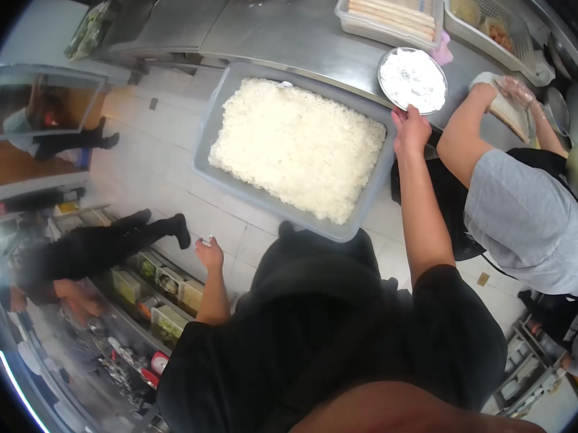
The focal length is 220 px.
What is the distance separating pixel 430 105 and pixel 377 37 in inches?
8.90

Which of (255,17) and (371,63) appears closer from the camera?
(371,63)

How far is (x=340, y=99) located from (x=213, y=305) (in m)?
0.677

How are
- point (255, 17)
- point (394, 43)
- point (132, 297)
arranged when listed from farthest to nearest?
point (132, 297) > point (255, 17) > point (394, 43)

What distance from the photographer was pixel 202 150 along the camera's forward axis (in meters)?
0.704

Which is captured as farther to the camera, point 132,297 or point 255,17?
point 132,297

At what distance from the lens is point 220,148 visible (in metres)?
0.735

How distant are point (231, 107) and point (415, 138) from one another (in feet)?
1.995

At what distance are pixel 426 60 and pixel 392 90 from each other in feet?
0.417

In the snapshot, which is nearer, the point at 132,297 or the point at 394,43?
the point at 394,43

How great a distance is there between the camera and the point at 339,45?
0.429 metres

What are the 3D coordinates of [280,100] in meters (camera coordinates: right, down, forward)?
(-0.032, -0.369, 0.643)

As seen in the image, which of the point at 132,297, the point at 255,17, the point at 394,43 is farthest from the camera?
the point at 132,297

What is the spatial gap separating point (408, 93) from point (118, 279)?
1.902 meters

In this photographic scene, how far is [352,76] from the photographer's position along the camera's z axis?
17.94 inches

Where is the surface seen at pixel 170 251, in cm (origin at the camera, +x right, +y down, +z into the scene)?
(-96.3, 29.0, 160.1)

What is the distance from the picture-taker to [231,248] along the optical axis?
161.4 centimetres

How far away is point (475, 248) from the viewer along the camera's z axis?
0.437 meters

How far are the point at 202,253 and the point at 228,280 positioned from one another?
117.5 centimetres

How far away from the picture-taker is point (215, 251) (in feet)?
2.091

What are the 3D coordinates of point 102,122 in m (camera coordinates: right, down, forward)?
(-2.204, -1.054, 1.723)

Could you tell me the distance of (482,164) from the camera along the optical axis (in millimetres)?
212

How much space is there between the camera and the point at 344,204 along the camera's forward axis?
2.273 ft
